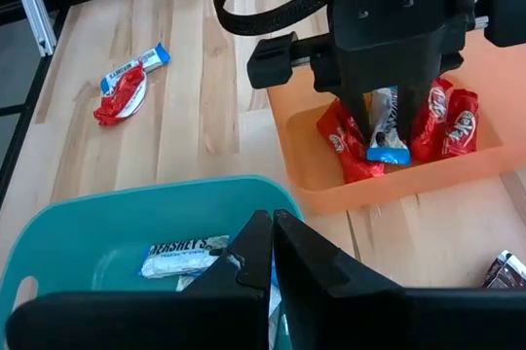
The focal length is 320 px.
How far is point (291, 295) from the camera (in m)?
0.08
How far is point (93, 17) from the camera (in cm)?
47.8
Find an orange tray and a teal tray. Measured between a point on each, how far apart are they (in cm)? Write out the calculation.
Orange tray: at (509, 74), depth: about 24.1 cm
Teal tray: at (84, 242), depth: about 25.9 cm
Gap in the image plane: about 36.2 cm
Depth gap = 25.9 - 24.1 = 1.8 cm
Straight-line distance = sqrt(gap in the image plane^2 + depth gap^2) = sqrt(36.2^2 + 1.8^2) = 36.2 cm
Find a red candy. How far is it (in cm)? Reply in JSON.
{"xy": [462, 122], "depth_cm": 24.1}
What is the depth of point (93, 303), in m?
0.03
